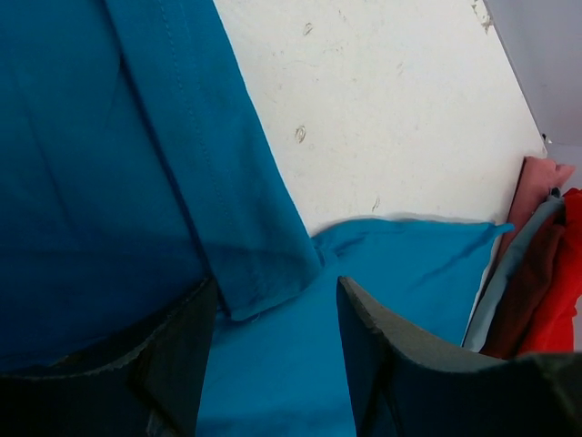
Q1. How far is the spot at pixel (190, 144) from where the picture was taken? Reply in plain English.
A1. The z-distance from the camera to the spot at pixel (190, 144) is 12.7 centimeters.

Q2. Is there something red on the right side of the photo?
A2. Yes, red fabric.

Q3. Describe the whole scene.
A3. Blue fabric is spread and partly folded over a pale surface with a few small marks on it. Two dark gripper fingers reach in from the bottom of the view. On the right is a stack of folded fabric in red, pink, grey and brown tones.

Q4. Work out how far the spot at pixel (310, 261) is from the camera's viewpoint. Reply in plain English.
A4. The photo places the spot at pixel (310, 261) at a depth of 18.3 centimeters.

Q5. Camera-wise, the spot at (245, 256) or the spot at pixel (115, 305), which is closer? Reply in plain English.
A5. In the comparison between the spot at (245, 256) and the spot at pixel (115, 305), the closer to the camera is the spot at pixel (115, 305).

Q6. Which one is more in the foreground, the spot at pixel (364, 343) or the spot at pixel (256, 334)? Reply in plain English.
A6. Of the spot at pixel (256, 334) and the spot at pixel (364, 343), the one nearer the lens is the spot at pixel (364, 343).

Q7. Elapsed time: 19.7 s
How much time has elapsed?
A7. 19.7 seconds

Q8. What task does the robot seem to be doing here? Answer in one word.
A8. Folding

